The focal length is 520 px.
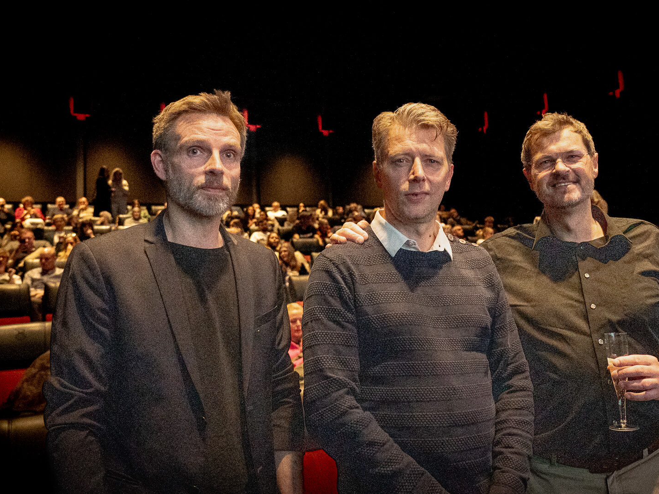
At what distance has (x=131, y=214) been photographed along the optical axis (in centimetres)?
1098

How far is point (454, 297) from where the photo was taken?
1.24 meters

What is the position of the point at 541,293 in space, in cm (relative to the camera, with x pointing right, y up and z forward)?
(62, -13, 146)

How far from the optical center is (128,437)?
45.8 inches

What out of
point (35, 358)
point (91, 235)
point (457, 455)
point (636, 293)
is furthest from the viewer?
point (91, 235)

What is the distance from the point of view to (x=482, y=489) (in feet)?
3.74

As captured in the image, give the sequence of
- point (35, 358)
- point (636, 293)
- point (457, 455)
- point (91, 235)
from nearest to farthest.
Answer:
point (457, 455) < point (636, 293) < point (35, 358) < point (91, 235)

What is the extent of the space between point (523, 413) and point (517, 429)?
0.14ft

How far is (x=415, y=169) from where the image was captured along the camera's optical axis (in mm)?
1286

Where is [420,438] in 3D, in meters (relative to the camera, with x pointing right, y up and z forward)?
(0.20, -0.42, 1.12)

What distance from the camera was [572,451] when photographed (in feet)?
4.40

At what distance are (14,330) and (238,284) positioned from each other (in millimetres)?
2752

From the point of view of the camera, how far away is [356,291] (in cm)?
123

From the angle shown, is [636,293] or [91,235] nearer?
[636,293]

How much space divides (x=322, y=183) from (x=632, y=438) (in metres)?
15.4

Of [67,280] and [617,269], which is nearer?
[67,280]

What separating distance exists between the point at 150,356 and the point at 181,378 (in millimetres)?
80

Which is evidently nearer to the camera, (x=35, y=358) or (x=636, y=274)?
(x=636, y=274)

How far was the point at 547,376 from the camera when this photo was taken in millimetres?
1388

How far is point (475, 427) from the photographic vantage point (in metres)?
1.16

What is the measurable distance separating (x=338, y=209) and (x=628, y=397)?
12.2 m

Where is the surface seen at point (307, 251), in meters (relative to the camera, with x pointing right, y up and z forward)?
(-0.34, -0.08, 8.42)

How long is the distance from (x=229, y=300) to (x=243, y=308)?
5 cm
